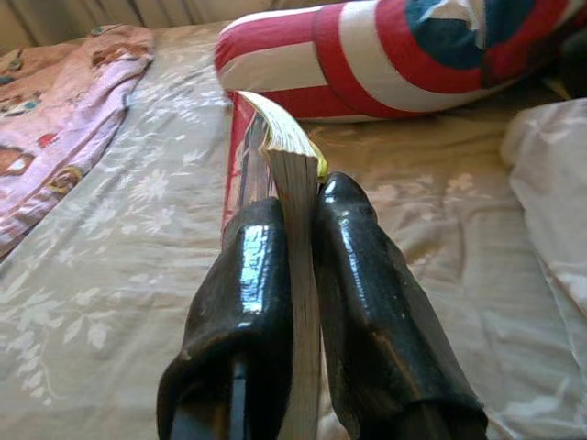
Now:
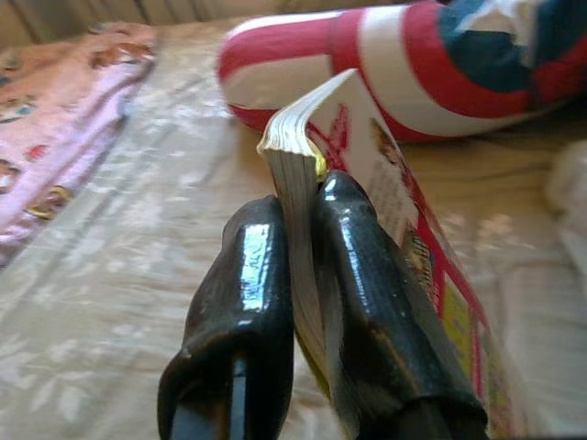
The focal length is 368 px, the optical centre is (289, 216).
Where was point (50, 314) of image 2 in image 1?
[72, 270]
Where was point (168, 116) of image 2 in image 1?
[168, 106]
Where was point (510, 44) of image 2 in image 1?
[465, 29]
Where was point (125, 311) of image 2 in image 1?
[139, 264]
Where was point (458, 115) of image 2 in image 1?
[425, 91]
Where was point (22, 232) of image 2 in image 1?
[40, 204]
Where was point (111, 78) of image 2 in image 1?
[112, 74]
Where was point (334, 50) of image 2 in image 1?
[318, 38]
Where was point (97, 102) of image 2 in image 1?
[101, 95]
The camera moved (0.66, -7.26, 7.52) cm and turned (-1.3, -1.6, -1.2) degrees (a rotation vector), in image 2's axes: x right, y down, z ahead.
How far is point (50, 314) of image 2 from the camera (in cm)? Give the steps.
Match in image 1: (72, 270)
Lens distortion: small
Without the rotation = (72, 270) rotated by (1.3, 1.6, 1.2) degrees = (85, 256)
Parallax in y = 256 - 314 = -58 px
Pixels from centre = 256 - 216 = 40 px
Depth = (focal length · move down - pixels from centre · move ahead) / parallax = (368 · (-7.26) - 40 · 7.52) / (-58) = (-2671.68 - 300.8) / (-58) = -2972.48 / (-58) = 51.2 cm
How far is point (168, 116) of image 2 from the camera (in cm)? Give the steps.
Match in image 1: (168, 106)
Lens distortion: small
Without the rotation = (168, 106) rotated by (1.3, 1.6, 1.2) degrees = (181, 95)
Parallax in y = 95 - 116 = -21 px
Pixels from centre = 95 - 216 = -121 px
Depth = (focal length · move down - pixels from centre · move ahead) / parallax = (368 · (-7.26) - (-121) · 7.52) / (-21) = (-2671.68 - (-909.92)) / (-21) = -1761.76 / (-21) = 83.9 cm
